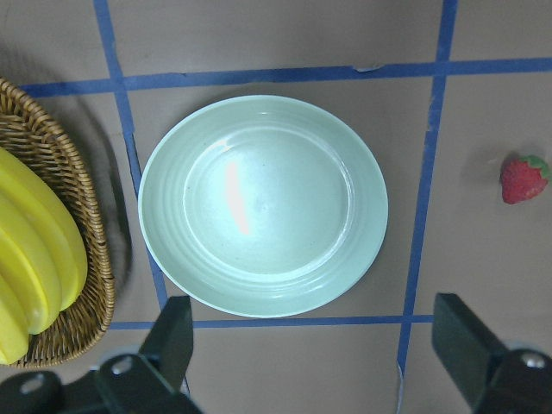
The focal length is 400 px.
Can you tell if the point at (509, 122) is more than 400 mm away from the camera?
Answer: no
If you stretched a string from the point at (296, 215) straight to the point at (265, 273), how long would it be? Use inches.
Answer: about 2.5 in
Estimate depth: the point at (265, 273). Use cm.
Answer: about 36.4 cm
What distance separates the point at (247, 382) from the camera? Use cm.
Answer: about 44.0 cm
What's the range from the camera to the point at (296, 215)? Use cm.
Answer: about 34.0 cm
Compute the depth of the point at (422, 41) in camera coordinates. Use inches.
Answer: about 11.1 in
